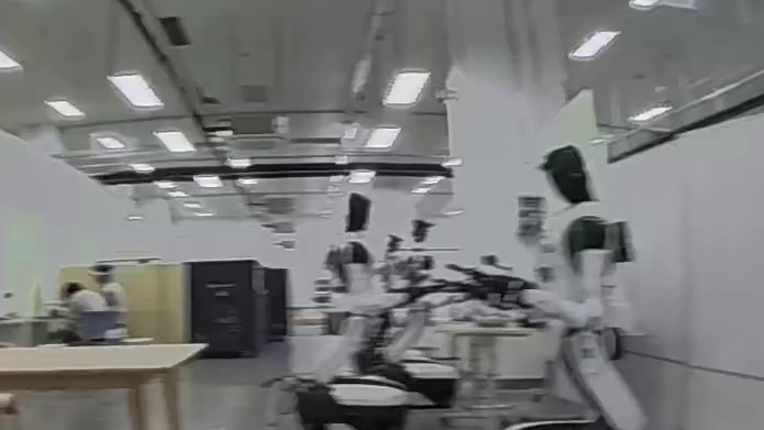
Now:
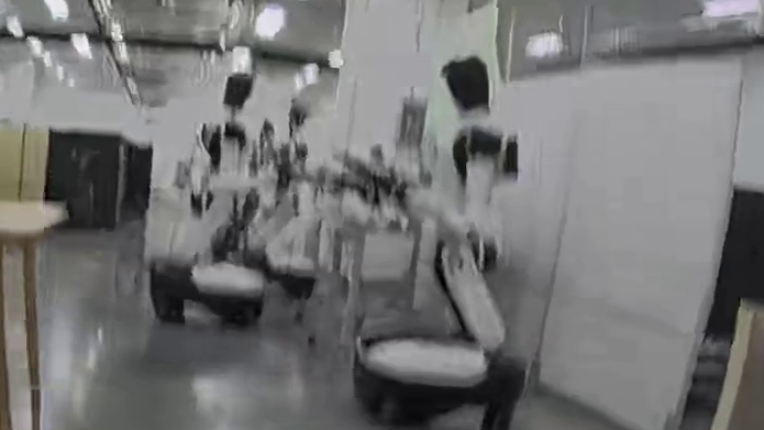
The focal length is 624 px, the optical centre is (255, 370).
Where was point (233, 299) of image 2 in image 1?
[376, 413]
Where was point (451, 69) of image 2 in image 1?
[551, 161]
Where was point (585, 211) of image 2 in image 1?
[707, 279]
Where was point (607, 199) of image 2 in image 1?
[726, 262]
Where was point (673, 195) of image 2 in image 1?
out of view
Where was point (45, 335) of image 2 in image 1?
out of view
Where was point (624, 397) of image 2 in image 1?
out of view
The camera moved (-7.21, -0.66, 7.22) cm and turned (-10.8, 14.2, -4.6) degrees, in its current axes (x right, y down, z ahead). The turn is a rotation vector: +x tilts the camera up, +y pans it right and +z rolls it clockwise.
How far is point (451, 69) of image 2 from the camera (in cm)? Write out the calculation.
In image 1: (551, 161)
Lens distortion: too large to triangulate
Depth by eye ≈ 226.6 cm
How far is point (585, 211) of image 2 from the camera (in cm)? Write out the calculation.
In image 1: (707, 279)
Lens distortion: too large to triangulate
Depth by eye ≈ 285.7 cm
